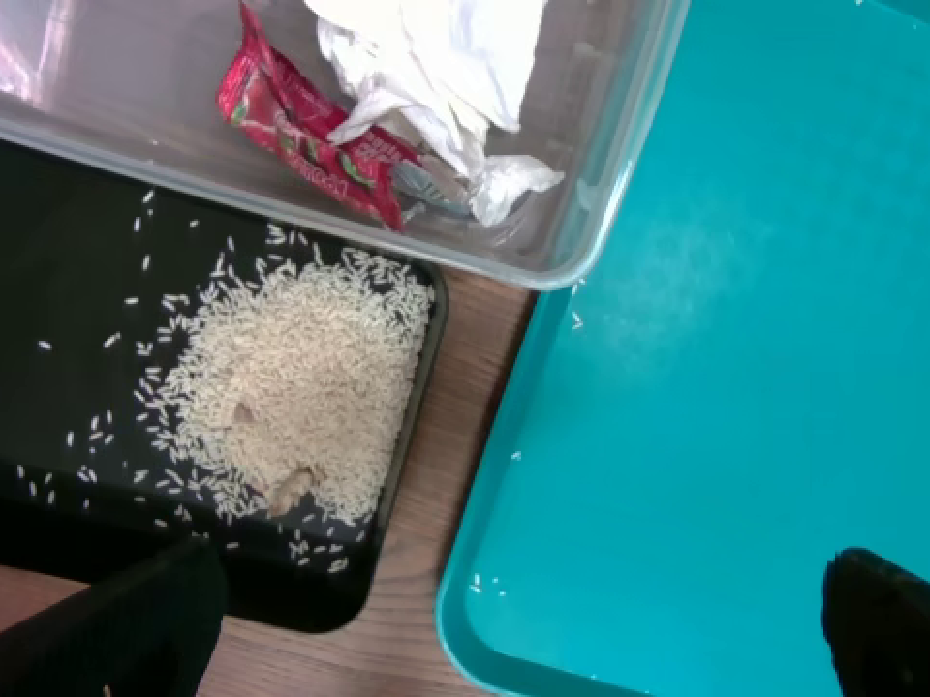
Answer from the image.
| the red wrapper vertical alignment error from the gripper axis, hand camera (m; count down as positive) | -0.050 |
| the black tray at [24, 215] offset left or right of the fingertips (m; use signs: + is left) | 0.239 |
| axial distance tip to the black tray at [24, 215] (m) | 0.221 |
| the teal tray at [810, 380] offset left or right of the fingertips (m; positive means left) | -0.150 |
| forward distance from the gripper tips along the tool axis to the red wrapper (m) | 0.199 |
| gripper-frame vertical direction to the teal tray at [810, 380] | down |
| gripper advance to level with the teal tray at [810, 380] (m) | 0.223 |
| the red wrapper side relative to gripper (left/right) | left |
